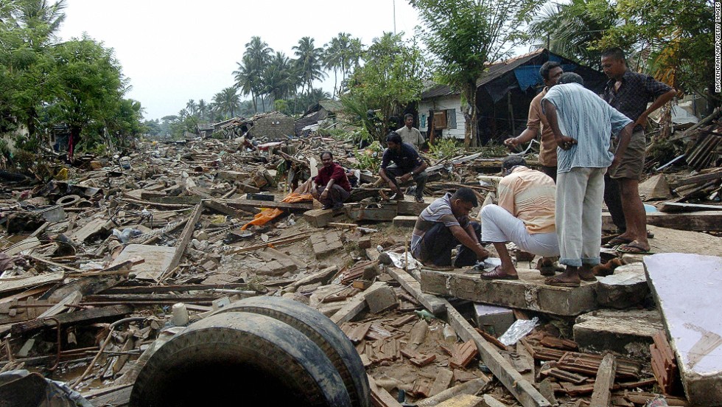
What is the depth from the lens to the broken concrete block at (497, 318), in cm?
417.6
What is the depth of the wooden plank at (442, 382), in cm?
361.3
